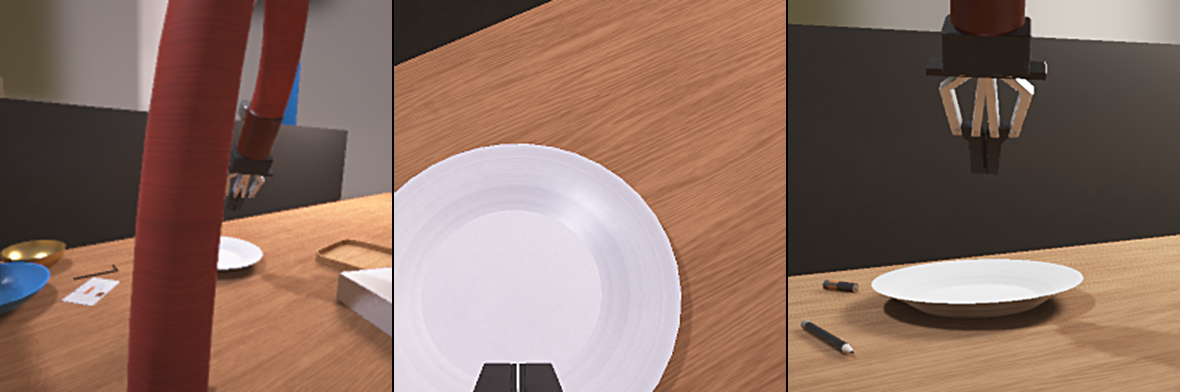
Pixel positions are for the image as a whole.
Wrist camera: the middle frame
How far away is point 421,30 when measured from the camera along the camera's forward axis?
0.697 meters

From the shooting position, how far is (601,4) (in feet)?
1.458

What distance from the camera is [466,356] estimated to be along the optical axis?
0.269 meters

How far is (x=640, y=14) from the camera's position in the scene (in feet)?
1.441

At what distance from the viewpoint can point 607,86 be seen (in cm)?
39.2

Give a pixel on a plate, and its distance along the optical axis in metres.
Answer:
(511, 283), 0.294 metres

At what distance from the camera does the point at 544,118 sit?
37.1cm

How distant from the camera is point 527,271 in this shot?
299mm
